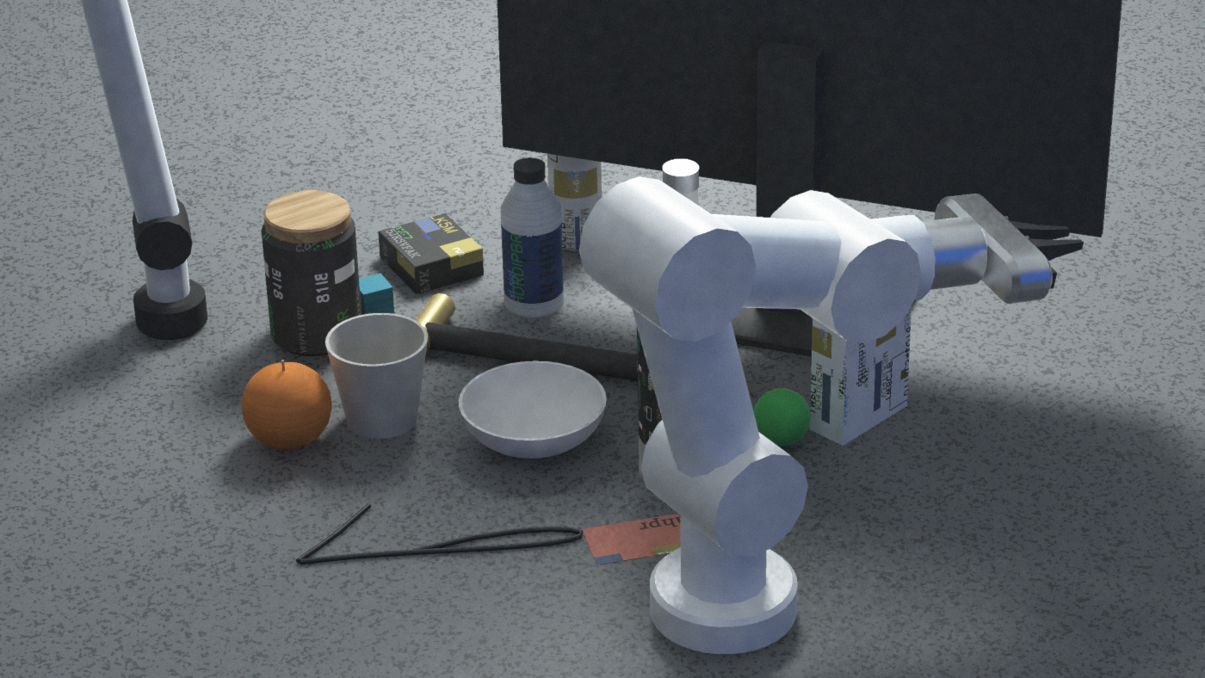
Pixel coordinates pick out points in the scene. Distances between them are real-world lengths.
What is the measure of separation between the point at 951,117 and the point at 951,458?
0.31 meters

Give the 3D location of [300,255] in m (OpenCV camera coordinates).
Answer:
(-0.278, -0.077, 2.656)

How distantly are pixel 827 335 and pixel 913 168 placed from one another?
21.9cm

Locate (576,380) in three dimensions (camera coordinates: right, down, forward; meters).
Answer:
(-0.024, 0.038, 2.617)

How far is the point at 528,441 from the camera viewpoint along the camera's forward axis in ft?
8.26

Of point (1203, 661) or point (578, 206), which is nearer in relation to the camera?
point (1203, 661)

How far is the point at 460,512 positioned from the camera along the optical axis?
249.4 cm

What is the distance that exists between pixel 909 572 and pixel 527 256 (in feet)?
1.77

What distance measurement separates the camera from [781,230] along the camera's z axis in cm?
222.7

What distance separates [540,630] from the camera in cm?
234.8

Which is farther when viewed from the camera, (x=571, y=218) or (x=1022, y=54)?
(x=571, y=218)

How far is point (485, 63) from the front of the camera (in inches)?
128.11

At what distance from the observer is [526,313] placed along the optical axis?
9.098ft

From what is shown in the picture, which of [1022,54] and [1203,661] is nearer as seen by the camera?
[1203,661]

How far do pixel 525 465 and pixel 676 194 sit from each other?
1.539 feet

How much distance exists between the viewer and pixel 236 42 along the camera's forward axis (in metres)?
3.31

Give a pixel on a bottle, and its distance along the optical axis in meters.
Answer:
(532, 243), 2.732 meters

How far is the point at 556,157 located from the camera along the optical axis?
2826 mm

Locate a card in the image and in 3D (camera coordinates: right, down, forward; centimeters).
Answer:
[634,539], at (2.7, 17.0, 245.4)
